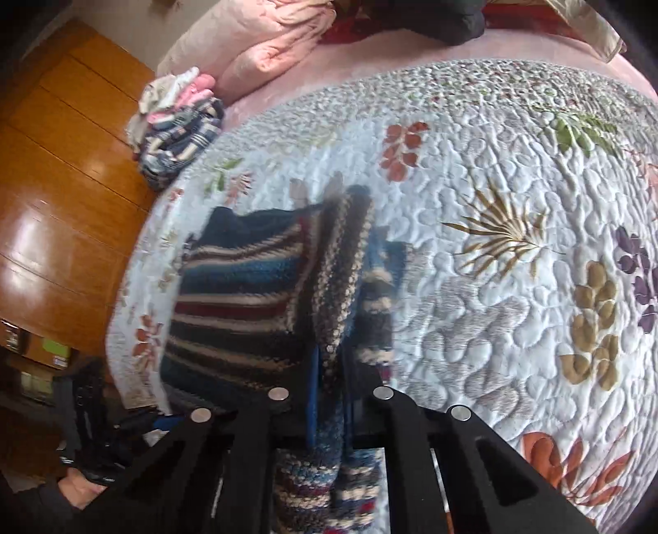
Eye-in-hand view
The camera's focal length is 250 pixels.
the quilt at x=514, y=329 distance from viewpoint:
132 mm
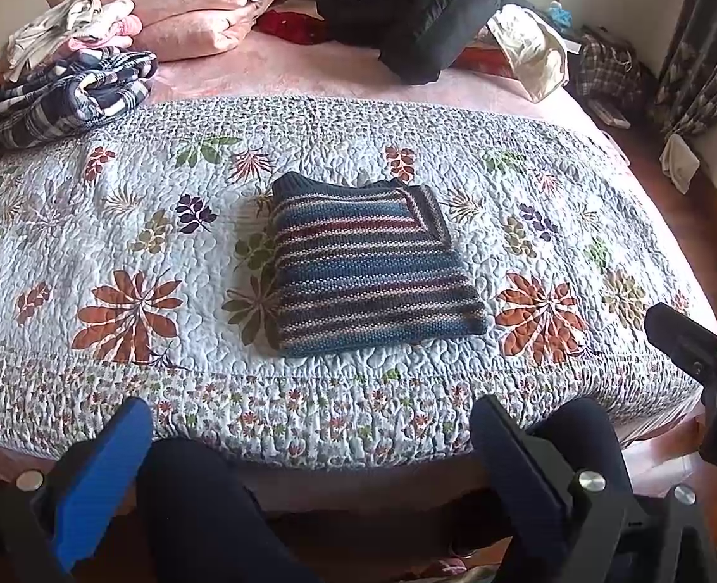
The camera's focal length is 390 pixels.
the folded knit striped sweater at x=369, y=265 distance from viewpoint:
492 mm
